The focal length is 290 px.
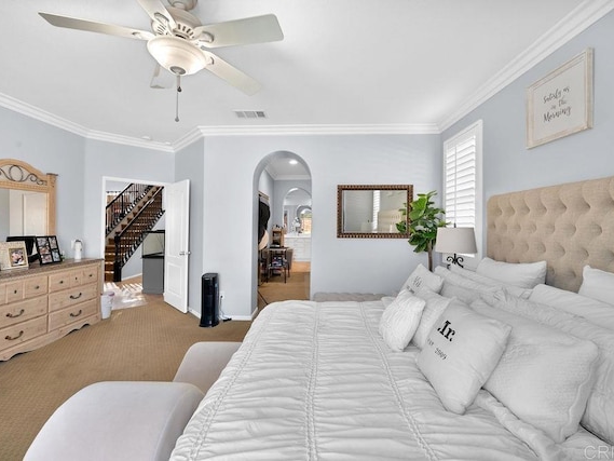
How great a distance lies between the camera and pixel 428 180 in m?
3.79

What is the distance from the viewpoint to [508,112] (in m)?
2.41

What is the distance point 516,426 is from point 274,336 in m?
1.15

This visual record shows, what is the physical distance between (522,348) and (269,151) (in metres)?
3.50

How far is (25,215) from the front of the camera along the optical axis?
3308 mm

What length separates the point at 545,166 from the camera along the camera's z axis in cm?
201

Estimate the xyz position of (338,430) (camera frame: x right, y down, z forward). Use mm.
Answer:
(100, 643, 924)

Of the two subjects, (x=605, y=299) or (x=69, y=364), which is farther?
(x=69, y=364)

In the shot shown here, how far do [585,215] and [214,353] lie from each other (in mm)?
2376

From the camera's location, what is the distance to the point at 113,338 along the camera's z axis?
3.30 m

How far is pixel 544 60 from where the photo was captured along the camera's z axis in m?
2.05

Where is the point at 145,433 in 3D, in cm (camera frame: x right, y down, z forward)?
(-55, 68, 96)

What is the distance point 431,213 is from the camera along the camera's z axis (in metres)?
3.25

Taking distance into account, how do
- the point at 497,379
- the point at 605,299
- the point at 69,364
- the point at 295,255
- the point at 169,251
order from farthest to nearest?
the point at 295,255 > the point at 169,251 > the point at 69,364 > the point at 605,299 > the point at 497,379

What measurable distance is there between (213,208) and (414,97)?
285 cm

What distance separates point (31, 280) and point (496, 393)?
3.98m

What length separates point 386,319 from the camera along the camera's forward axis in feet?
5.68

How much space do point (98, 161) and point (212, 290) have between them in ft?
8.36

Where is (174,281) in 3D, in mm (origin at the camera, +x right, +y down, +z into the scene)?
(-2083, 794, 4467)

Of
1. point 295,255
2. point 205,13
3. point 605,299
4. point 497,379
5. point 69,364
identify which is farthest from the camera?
point 295,255

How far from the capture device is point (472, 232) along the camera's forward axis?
2.53m

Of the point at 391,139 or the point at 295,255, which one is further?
the point at 295,255

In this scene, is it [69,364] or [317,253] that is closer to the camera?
[69,364]
